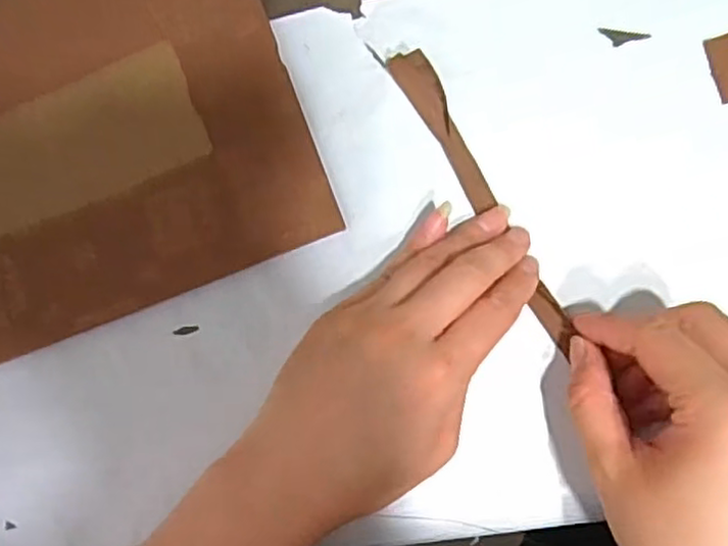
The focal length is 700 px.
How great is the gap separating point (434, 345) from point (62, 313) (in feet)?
0.63

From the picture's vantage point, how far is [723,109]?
34.9 centimetres

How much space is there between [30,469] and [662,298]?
31.0cm

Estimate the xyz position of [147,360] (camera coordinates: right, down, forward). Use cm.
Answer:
(-10.8, 4.4, 33.3)

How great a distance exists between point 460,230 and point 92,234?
0.589ft

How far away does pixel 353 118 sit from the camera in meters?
0.35

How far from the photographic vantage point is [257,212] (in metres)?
0.34

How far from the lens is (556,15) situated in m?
0.36

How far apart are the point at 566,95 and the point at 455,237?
8.8 centimetres

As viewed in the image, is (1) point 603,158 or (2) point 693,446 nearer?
(2) point 693,446

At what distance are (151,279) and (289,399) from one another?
0.346ft

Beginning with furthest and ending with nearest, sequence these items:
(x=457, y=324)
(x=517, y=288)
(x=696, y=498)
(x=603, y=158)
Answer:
(x=603, y=158) → (x=517, y=288) → (x=457, y=324) → (x=696, y=498)

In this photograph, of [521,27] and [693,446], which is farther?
[521,27]

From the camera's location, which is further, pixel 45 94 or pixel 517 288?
pixel 45 94

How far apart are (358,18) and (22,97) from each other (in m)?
0.18

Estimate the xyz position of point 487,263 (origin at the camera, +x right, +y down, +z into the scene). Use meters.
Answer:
(0.051, -0.002, 0.306)

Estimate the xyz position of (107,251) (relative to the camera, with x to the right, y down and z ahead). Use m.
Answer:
(-0.129, -0.010, 0.340)

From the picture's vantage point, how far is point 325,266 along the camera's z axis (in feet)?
1.11

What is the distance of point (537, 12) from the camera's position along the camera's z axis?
35.8 cm

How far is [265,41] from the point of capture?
358 millimetres

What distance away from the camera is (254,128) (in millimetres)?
350

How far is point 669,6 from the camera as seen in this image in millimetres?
354

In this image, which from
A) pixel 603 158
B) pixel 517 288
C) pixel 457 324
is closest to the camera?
pixel 457 324
